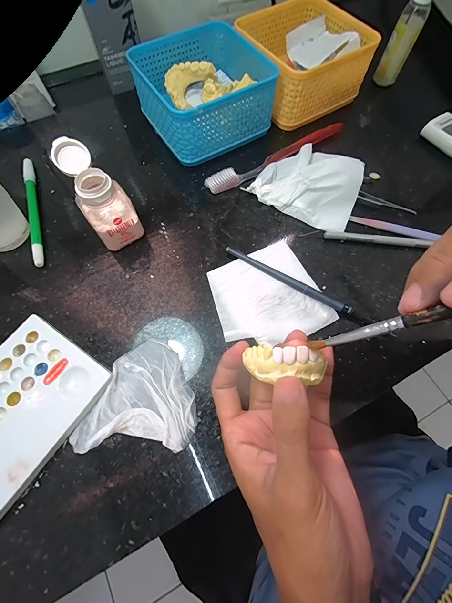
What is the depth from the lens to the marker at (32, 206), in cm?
28.1
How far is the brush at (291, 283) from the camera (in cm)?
25.1
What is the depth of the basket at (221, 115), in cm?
31.4
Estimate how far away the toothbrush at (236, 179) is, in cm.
30.8
